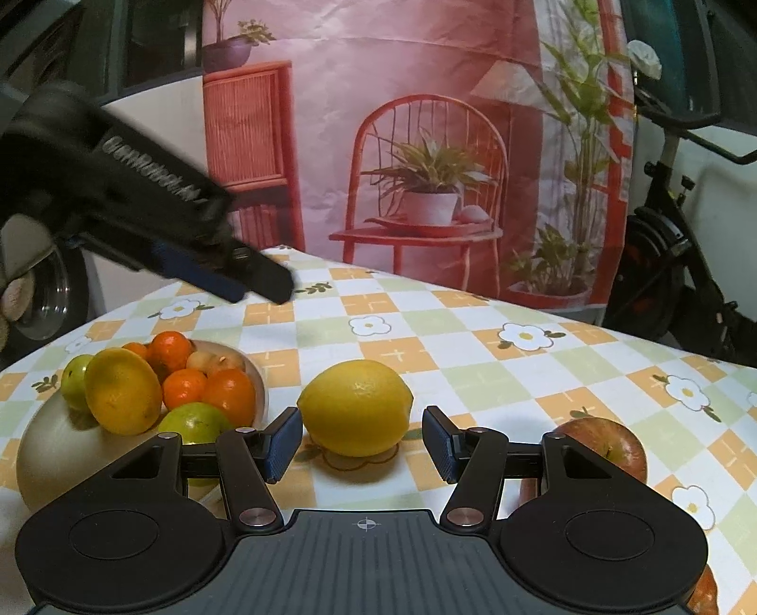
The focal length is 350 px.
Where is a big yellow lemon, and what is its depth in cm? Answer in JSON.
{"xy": [353, 406], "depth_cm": 17.4}
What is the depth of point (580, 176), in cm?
81.1
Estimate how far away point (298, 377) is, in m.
0.27
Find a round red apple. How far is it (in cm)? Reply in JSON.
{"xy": [605, 436], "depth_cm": 12.5}
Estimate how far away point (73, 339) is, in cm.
32.9
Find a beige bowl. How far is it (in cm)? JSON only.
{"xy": [85, 449], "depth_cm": 18.0}
